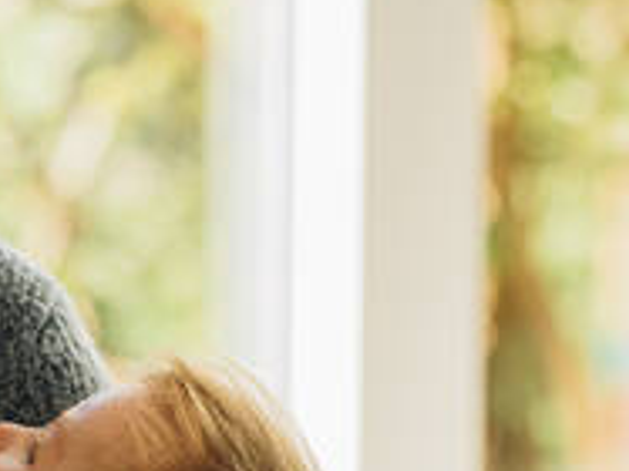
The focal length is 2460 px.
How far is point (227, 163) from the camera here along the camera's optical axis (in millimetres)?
2072

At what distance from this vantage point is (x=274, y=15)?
203 cm

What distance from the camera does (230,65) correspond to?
205 centimetres

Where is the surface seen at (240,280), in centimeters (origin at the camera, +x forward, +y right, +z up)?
(208, -6, -4)

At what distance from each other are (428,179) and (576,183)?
0.99ft

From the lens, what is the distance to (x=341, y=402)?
199cm

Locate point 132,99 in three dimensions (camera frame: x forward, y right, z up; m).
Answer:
(2.04, -0.15, 0.11)

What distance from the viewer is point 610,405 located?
2.29 metres

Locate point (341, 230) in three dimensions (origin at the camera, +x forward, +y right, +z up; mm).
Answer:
(1973, 22, 4)

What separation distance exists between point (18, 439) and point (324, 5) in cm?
80

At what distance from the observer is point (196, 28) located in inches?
80.4

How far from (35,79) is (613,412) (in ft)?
2.13

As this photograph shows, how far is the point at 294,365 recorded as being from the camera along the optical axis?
2037 millimetres

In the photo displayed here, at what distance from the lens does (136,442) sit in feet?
3.88

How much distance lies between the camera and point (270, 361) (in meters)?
2.07
